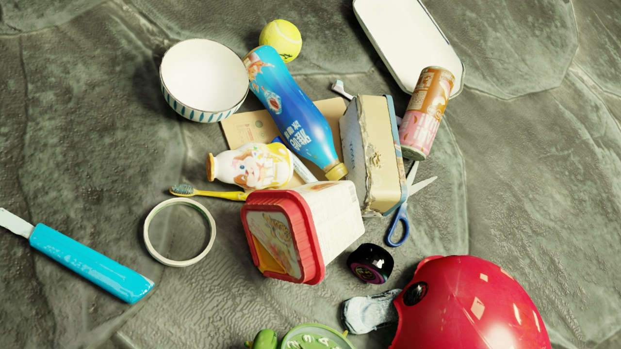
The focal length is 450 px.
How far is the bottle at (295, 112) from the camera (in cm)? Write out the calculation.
Edges: (252, 49), (338, 179)
Real size ≈ 22.2 cm
Apparent size = √((338 - 252)² + (179 - 49)²) = 156 px
Depth = focal length · real size / apparent size = 450 · 22.2 / 156 = 64.0 cm
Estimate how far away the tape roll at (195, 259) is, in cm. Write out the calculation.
Edges: (143, 231), (216, 231)
Real size ≈ 9.1 cm
Apparent size = 216 - 143 = 73 px
Depth = focal length · real size / apparent size = 450 · 9.1 / 73 = 56.1 cm
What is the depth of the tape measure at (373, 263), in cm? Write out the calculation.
Edges: (351, 253), (387, 280)
Real size ≈ 6.1 cm
Apparent size = √((387 - 351)² + (280 - 253)²) = 45 px
Depth = focal length · real size / apparent size = 450 · 6.1 / 45 = 61.0 cm
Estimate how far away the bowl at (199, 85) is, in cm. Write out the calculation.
Edges: (160, 80), (249, 80)
Real size ≈ 12.1 cm
Apparent size = 249 - 160 = 89 px
Depth = focal length · real size / apparent size = 450 · 12.1 / 89 = 61.2 cm
